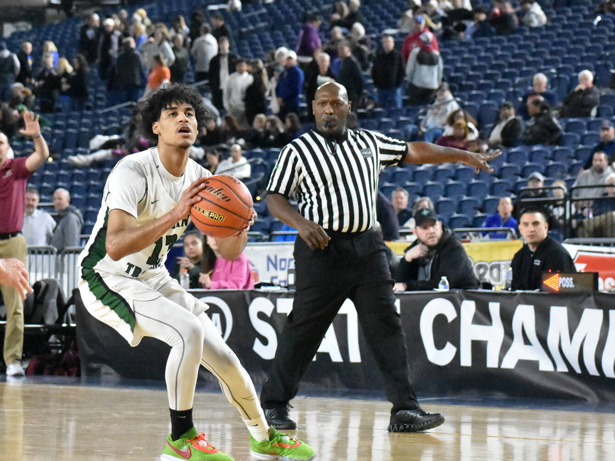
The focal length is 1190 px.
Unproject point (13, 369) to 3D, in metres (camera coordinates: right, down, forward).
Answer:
(-2.80, 1.32, 11.36)

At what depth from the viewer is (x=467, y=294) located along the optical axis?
9302 mm

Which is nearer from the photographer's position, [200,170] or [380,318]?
[200,170]

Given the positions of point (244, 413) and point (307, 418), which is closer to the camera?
point (244, 413)

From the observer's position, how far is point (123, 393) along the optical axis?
966cm

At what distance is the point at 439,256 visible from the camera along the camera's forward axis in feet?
33.5

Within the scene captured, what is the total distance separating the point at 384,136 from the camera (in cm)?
692

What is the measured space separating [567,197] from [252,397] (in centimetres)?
858

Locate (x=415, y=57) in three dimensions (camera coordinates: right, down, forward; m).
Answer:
(1.74, -2.80, 19.25)

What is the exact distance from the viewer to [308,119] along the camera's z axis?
19.6m

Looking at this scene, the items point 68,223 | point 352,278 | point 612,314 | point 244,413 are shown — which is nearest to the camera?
point 244,413

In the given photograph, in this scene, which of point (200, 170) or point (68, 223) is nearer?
point (200, 170)

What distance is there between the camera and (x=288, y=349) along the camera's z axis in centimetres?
688

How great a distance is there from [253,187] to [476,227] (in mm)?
3906

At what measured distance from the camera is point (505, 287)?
11.1m

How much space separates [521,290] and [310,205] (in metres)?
3.08

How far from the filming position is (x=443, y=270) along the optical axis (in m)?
10.1

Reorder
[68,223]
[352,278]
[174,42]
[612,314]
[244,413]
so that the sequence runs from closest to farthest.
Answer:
[244,413]
[352,278]
[612,314]
[68,223]
[174,42]

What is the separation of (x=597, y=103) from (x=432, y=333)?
823 centimetres

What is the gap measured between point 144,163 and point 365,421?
279 cm

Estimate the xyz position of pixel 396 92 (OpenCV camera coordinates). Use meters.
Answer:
(1.43, -2.23, 19.30)

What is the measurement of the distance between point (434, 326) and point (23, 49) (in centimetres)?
1831

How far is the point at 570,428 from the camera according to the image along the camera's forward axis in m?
6.87
